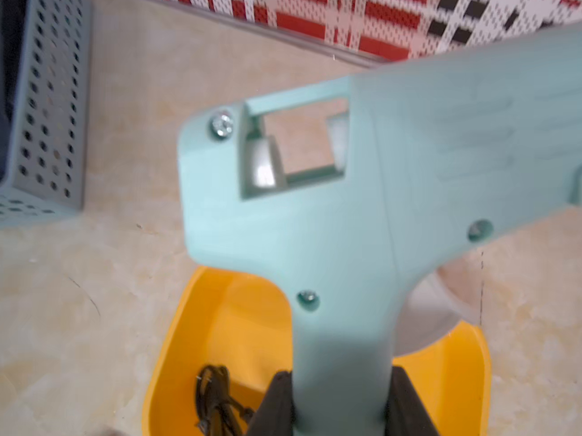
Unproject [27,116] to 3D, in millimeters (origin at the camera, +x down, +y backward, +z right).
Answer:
(-82, -298, -224)

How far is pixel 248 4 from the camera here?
1.353ft

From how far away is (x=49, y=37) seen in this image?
336 millimetres

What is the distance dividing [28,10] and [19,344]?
0.942 feet

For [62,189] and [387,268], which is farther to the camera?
[62,189]

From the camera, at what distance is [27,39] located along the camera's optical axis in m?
0.31

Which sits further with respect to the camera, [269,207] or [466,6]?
[466,6]

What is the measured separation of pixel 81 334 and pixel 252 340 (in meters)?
0.16

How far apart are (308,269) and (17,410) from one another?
0.37 metres

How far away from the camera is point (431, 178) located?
0.06 metres

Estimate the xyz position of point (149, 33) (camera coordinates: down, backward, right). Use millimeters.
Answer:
(-222, -425, -179)

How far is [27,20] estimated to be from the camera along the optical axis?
0.31 metres

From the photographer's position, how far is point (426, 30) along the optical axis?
1.124 ft

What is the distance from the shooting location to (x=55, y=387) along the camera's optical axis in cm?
30.9

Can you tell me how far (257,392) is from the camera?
0.29 m

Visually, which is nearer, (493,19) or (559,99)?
(559,99)

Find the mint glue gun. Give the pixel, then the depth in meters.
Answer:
(415, 153), 0.061 meters
